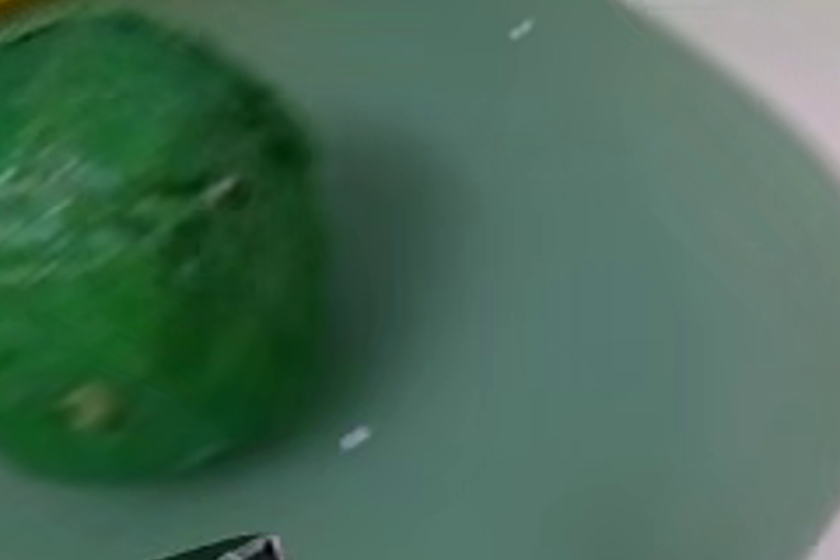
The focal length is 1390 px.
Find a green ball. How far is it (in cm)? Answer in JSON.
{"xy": [92, 243], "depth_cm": 15.7}
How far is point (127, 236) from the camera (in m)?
0.157
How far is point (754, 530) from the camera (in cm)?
18.3
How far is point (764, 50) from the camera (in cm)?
23.5
